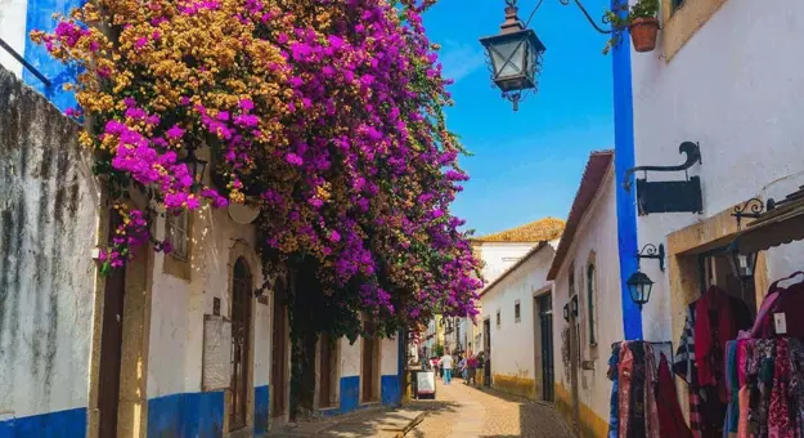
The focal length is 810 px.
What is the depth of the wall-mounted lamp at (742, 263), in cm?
502.0
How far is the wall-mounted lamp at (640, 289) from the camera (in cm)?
721.1
